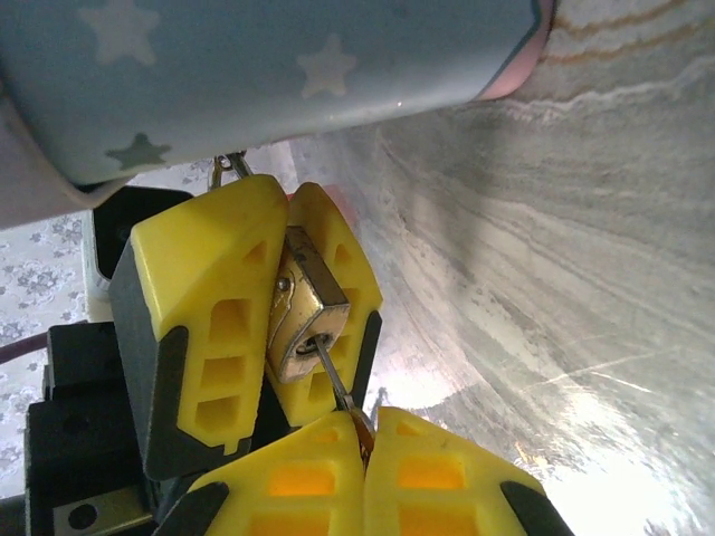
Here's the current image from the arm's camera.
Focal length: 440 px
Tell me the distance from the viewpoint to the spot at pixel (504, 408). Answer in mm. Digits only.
97
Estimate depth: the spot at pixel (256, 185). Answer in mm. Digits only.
96
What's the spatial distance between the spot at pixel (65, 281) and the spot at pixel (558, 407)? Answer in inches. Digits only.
26.8
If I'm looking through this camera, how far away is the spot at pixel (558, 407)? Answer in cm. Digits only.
7.6
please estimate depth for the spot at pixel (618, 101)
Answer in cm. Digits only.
4.7
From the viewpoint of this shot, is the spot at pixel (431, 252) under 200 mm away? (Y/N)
Y
